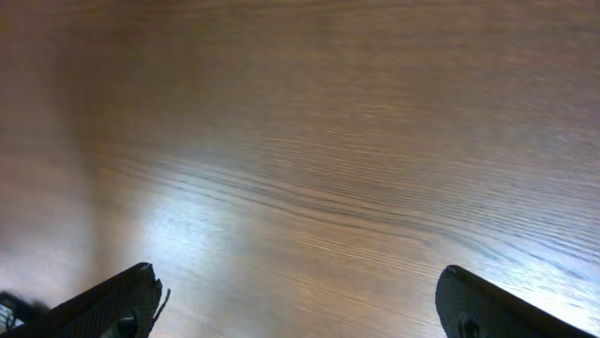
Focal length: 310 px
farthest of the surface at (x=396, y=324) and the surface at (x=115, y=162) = The surface at (x=115, y=162)
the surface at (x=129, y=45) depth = 314 mm
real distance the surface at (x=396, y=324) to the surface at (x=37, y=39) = 517 mm
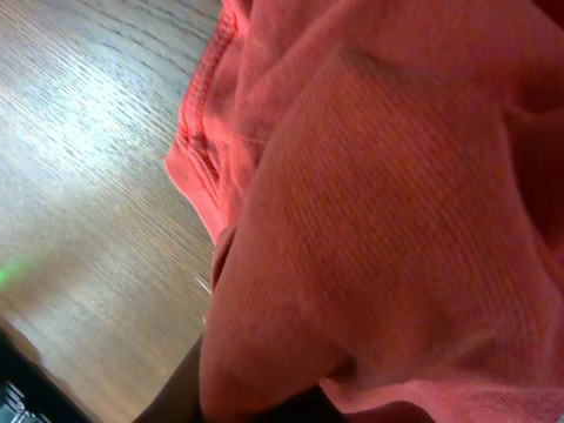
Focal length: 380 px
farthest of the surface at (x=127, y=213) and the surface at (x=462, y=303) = The surface at (x=127, y=213)
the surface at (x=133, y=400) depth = 272 mm
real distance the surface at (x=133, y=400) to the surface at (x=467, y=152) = 290 mm
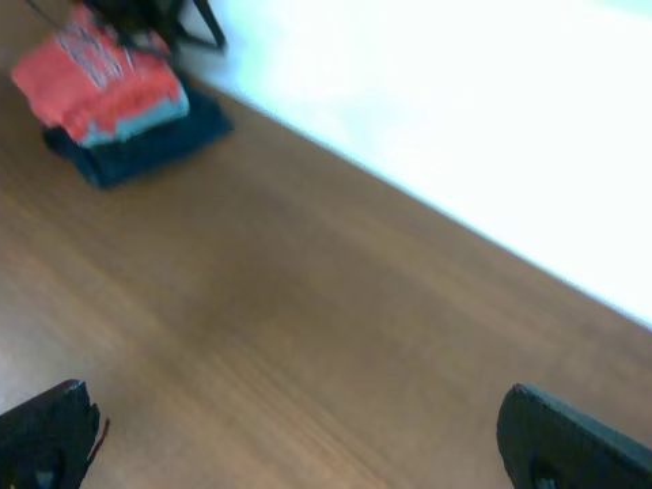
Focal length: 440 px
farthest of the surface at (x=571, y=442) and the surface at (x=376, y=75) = The surface at (x=376, y=75)
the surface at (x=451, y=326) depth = 630 mm
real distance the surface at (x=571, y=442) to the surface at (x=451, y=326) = 578 mm
